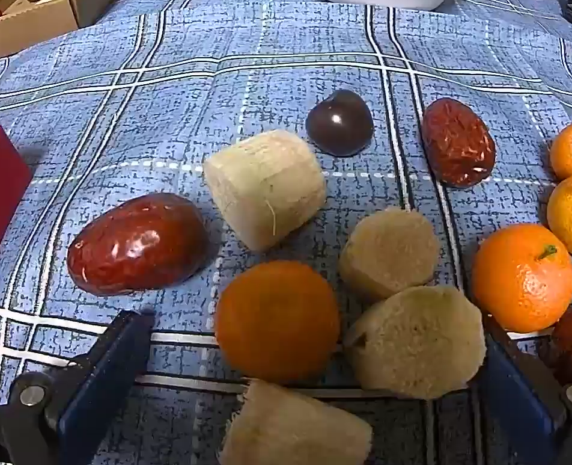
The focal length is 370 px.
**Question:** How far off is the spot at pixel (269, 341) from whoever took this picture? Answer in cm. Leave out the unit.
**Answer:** 9.1

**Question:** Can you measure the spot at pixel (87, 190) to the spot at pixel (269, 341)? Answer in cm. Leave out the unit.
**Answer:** 11.0

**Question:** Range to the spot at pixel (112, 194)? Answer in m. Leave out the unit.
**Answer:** 0.144

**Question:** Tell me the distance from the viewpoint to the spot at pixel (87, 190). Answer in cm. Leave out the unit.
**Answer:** 14.7

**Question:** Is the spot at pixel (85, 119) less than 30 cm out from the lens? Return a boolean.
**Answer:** true

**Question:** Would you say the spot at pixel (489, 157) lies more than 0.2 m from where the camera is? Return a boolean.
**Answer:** false

